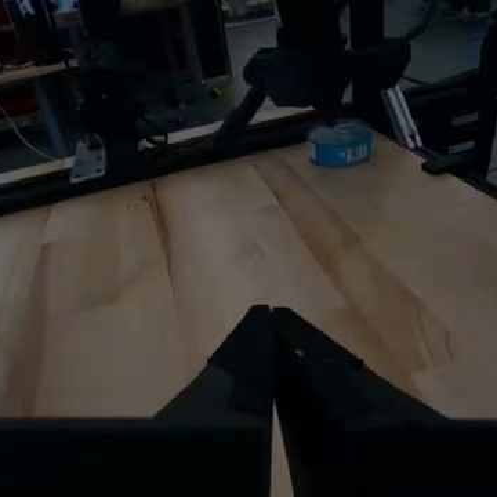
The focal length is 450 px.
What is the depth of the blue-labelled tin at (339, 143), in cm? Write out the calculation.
True span ≈ 7.7 cm
Edges: (310, 146), (372, 141)
Span in the image = √((372 − 310)² + (146 − 141)²) = 62 px
Depth = focal length × true span / span in the image = 450 × 7.7 / 62 = 55.9 cm
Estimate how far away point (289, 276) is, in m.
0.393
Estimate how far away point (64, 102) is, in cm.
282.5
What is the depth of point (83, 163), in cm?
64.6
